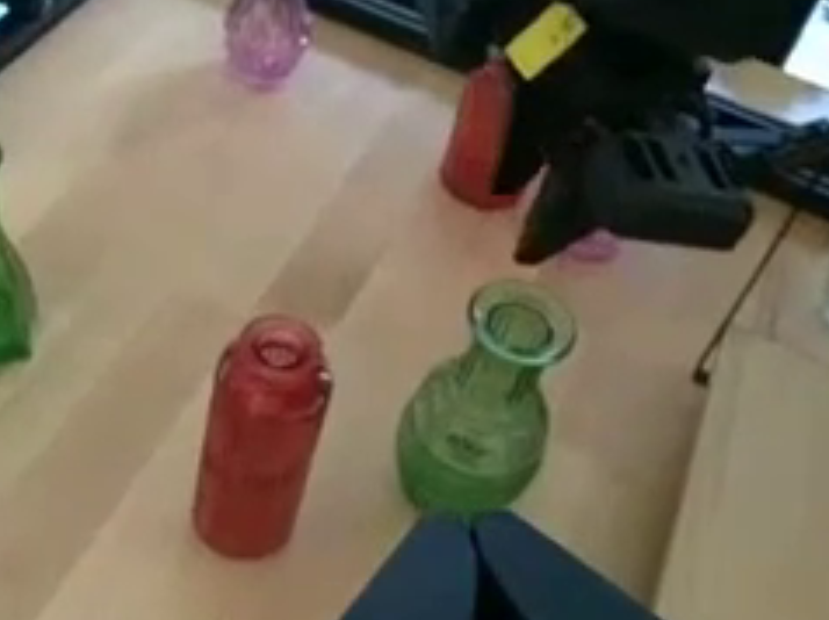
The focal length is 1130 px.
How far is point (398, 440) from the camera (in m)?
0.584
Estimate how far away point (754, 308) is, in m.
0.745
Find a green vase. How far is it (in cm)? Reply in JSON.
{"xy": [471, 423], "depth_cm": 53.8}
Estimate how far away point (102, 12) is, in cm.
82.2
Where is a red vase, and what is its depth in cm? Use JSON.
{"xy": [262, 416], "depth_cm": 47.7}
